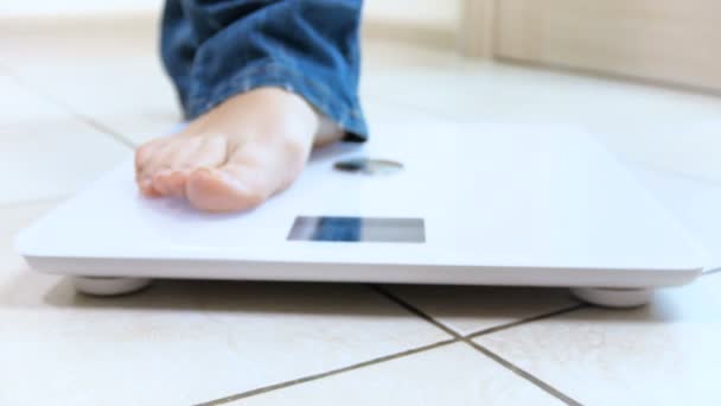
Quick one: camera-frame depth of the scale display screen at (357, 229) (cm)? roughly 59.2 cm
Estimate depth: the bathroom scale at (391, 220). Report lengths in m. roughly 0.607 m
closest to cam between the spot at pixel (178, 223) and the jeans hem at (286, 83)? the spot at pixel (178, 223)
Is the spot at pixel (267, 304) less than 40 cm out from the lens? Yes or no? no
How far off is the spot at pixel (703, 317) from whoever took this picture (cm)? roughly 56.7 cm
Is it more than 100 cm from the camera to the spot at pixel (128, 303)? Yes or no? no
